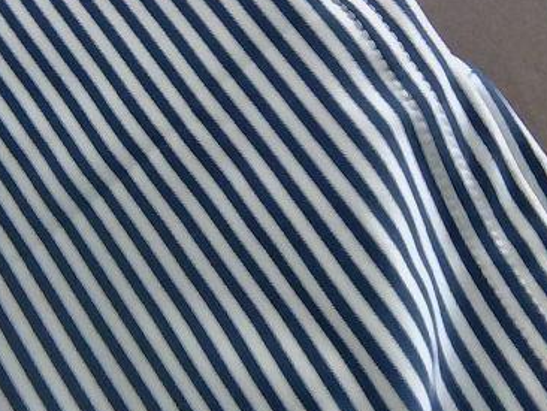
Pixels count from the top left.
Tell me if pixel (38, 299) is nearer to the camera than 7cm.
no
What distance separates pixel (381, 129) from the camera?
16.6cm
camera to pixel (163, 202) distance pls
16.9cm
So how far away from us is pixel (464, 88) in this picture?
17.2cm
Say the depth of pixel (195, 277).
16.4cm
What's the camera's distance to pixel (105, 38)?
18.0cm
